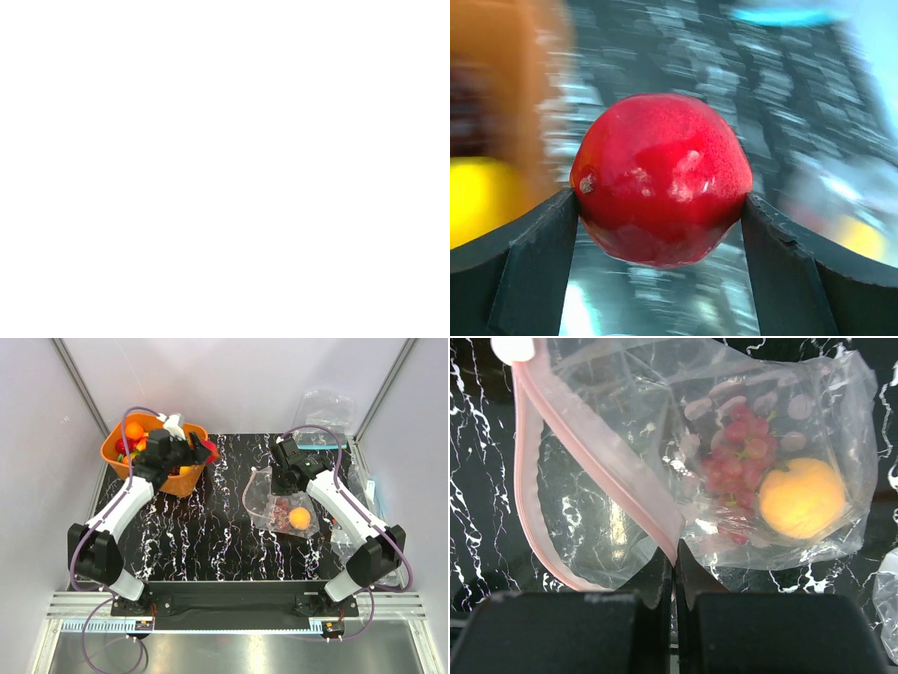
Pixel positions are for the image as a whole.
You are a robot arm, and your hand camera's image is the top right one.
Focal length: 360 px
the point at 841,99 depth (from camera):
24.7 inches
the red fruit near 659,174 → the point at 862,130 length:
24.1 inches
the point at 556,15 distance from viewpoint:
16.9 inches
